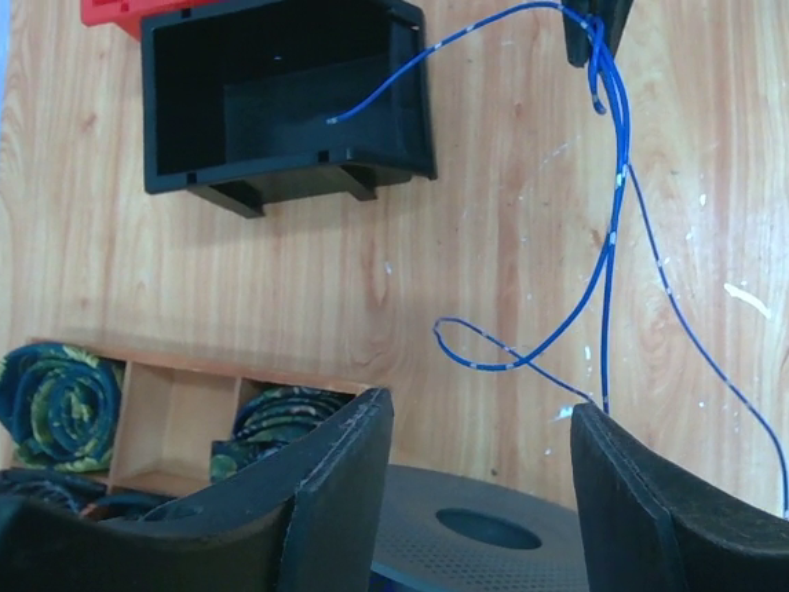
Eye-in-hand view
the perforated grey spool at x=522, y=584 offset left or right of the jaws	Right 1.6 centimeters.
the black bin at x=259, y=65 offset left or right of the jaws	Left 17.1 centimeters.
depth to the perforated grey spool at x=522, y=584	22.4 centimeters.
approach-axis distance from fingertips to the black bin at x=259, y=65	34.9 centimeters.
